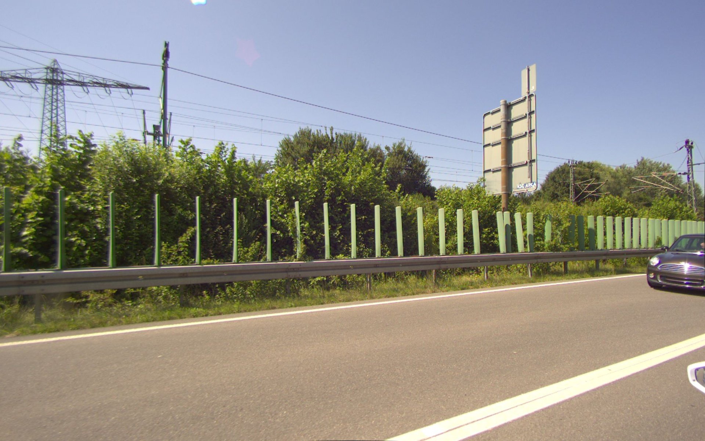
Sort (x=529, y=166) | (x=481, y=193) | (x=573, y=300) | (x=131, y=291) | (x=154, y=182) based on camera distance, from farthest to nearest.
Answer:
(x=481, y=193), (x=529, y=166), (x=154, y=182), (x=131, y=291), (x=573, y=300)

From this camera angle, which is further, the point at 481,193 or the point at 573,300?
the point at 481,193

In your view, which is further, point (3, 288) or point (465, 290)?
point (465, 290)

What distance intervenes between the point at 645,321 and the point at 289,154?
4131 centimetres

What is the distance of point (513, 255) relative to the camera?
10741 mm

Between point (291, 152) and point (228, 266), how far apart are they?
38403 mm

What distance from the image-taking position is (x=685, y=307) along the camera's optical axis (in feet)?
22.6

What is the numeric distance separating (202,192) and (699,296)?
39.2 feet

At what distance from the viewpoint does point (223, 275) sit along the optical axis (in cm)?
662

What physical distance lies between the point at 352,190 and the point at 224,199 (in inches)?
151

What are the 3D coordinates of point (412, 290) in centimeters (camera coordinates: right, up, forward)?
(131, -147, 822)

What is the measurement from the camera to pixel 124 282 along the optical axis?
19.1ft

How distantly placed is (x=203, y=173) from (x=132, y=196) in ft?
6.82

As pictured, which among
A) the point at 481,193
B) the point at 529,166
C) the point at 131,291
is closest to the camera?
the point at 131,291

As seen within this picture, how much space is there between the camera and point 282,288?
7.48 meters

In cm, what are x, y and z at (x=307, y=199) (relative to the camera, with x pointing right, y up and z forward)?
(-145, 69, 1094)

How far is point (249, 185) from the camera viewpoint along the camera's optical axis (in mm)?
10184

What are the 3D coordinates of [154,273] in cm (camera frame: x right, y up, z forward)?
(-337, -80, 606)

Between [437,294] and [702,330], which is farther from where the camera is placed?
[437,294]

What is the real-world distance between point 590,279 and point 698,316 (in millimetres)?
4175

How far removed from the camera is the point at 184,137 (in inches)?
366

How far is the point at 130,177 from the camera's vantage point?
325 inches

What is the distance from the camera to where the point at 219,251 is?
9.06 metres
